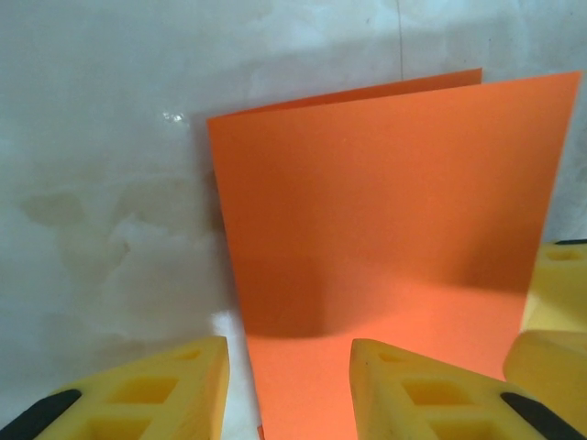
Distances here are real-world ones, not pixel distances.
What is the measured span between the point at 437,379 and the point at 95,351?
2.94 inches

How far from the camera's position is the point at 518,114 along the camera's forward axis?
86 millimetres

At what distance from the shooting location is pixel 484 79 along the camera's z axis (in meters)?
0.115

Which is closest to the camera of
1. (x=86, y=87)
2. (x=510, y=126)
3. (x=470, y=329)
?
(x=86, y=87)

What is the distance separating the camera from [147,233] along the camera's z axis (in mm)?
80

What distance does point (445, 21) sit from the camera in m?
0.100

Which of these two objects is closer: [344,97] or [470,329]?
[344,97]

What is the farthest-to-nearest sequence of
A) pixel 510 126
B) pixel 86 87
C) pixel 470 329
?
1. pixel 470 329
2. pixel 510 126
3. pixel 86 87

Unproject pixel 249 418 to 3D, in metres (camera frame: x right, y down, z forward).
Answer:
(-0.012, 0.061, 0.113)

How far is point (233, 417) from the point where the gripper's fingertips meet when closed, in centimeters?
3.4

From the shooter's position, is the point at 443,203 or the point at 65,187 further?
the point at 443,203

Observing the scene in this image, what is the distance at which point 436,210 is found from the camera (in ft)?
0.299

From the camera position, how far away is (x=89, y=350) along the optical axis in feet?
0.268

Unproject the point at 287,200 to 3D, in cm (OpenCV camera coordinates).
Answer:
(0.0, -0.5, 7.8)

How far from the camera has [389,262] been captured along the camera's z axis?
9.2cm

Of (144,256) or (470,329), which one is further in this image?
(470,329)

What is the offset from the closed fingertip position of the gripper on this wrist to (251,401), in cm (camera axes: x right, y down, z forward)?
(-1.2, 2.1, 1.7)

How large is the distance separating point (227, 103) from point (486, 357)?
0.378ft

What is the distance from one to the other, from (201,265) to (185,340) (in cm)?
2.1

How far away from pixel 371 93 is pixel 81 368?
9.8 centimetres

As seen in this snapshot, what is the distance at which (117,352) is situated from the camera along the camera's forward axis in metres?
0.085

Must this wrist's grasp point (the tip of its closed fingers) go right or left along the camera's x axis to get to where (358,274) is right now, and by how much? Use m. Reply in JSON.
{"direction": "right", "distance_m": 0.017}

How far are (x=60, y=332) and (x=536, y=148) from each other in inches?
4.77

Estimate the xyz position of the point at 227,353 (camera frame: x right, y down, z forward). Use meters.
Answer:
(-0.015, 0.033, 0.091)

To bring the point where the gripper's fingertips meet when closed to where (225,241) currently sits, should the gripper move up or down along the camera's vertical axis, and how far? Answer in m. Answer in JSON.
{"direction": "up", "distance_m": 0.030}

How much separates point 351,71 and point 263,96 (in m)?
0.025

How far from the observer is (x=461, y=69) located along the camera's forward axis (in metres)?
0.109
